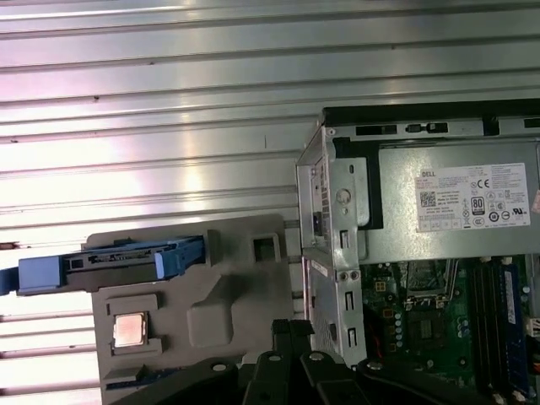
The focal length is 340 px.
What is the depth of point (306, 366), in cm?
10.6
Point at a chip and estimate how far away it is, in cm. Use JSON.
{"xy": [130, 325], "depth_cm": 35.5}
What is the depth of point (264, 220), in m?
0.374
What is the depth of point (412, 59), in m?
0.392
